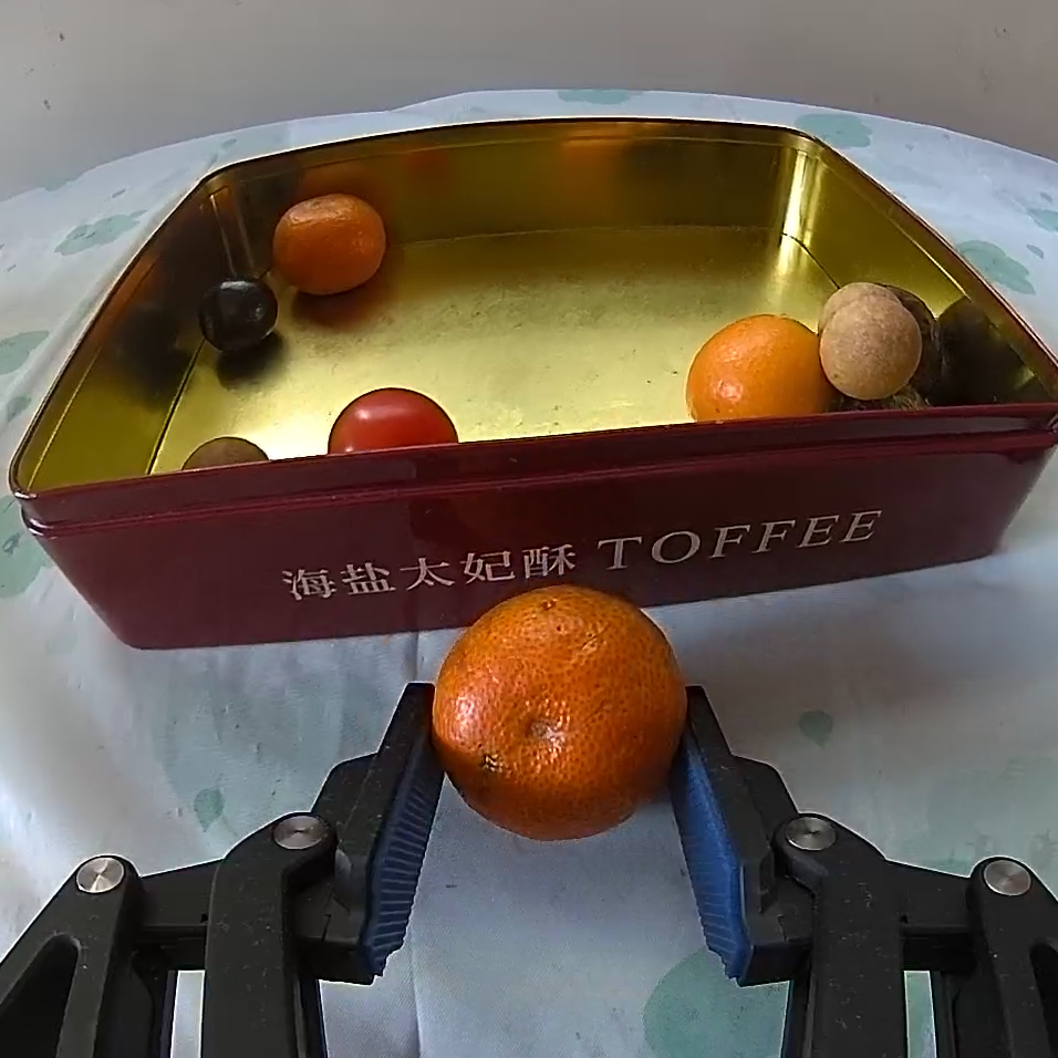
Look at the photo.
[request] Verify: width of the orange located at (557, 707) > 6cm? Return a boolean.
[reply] False
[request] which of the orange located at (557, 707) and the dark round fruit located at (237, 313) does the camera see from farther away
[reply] dark round fruit
